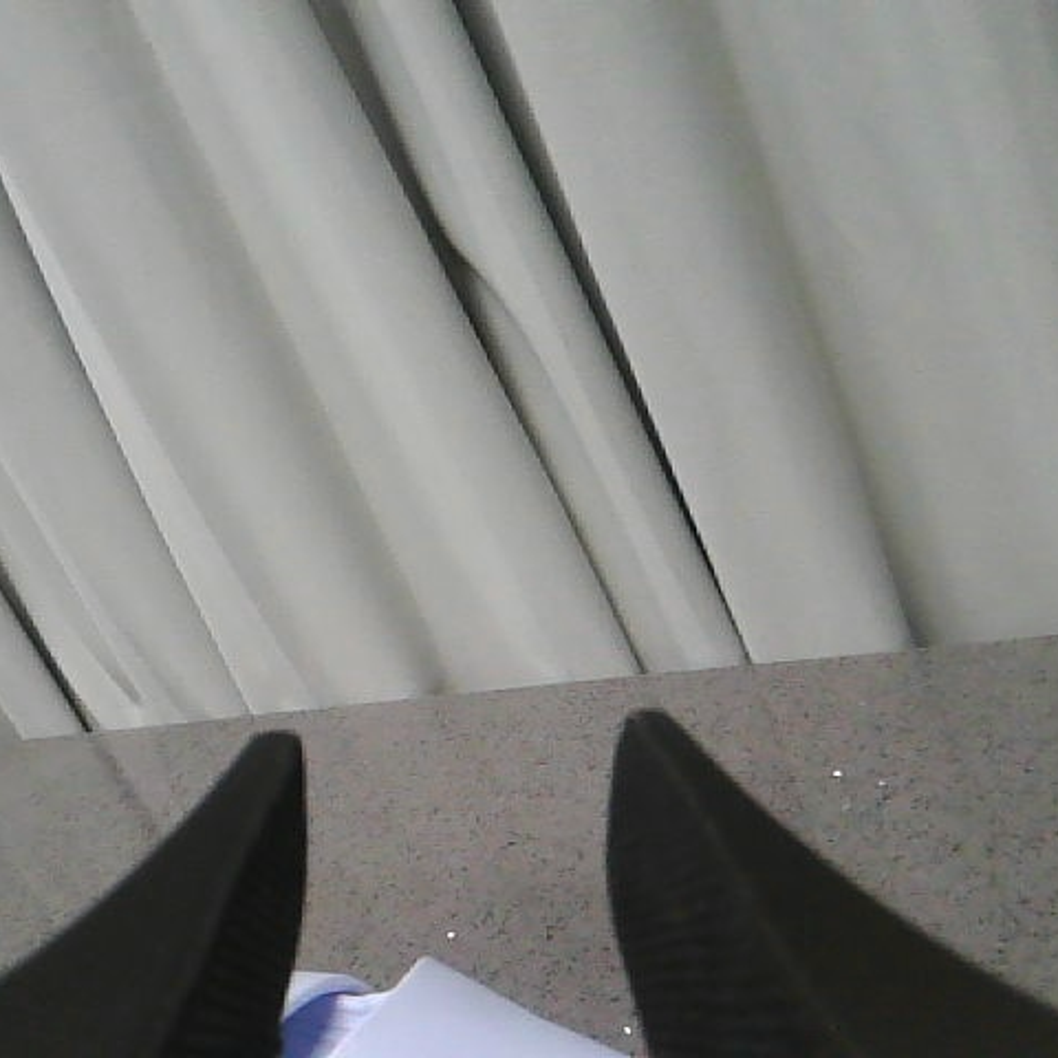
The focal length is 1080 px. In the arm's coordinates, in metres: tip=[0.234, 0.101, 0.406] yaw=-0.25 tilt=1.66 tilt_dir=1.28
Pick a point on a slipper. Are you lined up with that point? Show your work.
Slipper: at (433, 1021)
Where the gripper would land if lowered straight down: below the picture
Offset right in the picture: about -0.054 m
Offset up in the picture: about 0.108 m
Picture right, in the arm's axes = (cos(yaw), sin(yaw)) = (cos(-0.25), sin(-0.25)) = (0.969, -0.247)
Picture up, in the arm's axes = (-sin(yaw), cos(yaw)) = (0.247, 0.969)
Move = offset right * picture right + offset up * picture up = -0.054 * (0.969, -0.247) + 0.108 * (0.247, 0.969) = (-0.026, 0.118) m
Target = tip + move = (0.234, 0.101) + (-0.026, 0.118) = (0.208, 0.219) m
Distance to move = sqrt((-0.026)^2 + 0.118^2) = 0.121 m
Lined up (within 0.02 m)? 0.121 >= 0.02, so no
